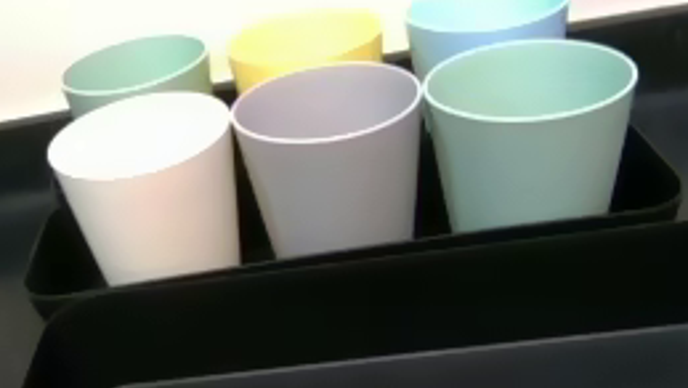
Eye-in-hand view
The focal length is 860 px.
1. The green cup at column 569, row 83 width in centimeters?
7.0 cm
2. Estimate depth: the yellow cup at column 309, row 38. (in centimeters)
43.6 cm
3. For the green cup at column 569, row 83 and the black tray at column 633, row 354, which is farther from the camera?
the green cup
